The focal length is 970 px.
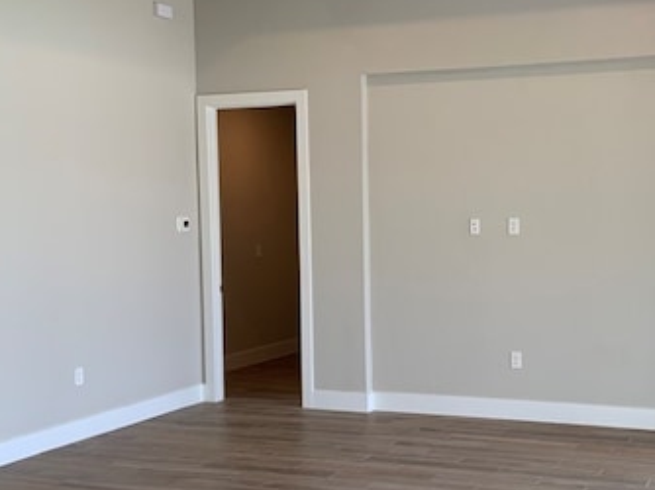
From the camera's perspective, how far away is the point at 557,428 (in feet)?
20.3

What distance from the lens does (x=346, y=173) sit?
692 centimetres

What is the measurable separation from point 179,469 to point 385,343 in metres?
1.92

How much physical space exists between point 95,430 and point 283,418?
1245 millimetres

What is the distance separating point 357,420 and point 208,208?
199 centimetres

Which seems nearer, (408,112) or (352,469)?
(352,469)

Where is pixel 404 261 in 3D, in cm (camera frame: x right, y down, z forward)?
(55, 12, 683)

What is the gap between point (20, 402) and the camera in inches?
234

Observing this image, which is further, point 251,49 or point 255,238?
point 255,238

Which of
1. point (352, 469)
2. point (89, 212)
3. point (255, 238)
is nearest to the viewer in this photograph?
point (352, 469)

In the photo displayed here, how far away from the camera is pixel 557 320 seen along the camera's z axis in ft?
20.8

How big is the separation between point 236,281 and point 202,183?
5.75ft

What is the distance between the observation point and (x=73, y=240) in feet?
20.7

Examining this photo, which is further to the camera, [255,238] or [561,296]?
[255,238]

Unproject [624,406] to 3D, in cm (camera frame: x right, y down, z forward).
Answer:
(193, 105, 612)

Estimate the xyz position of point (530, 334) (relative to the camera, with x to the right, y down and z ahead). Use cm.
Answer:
(137, 60, 642)

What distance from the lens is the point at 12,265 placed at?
5879 millimetres

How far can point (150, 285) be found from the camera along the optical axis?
6988mm

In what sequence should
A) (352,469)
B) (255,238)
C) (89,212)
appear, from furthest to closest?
(255,238)
(89,212)
(352,469)

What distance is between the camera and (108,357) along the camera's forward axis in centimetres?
661

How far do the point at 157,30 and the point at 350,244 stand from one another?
203 centimetres

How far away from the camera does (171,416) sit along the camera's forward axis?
23.0 feet

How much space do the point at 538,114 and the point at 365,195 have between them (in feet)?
4.44
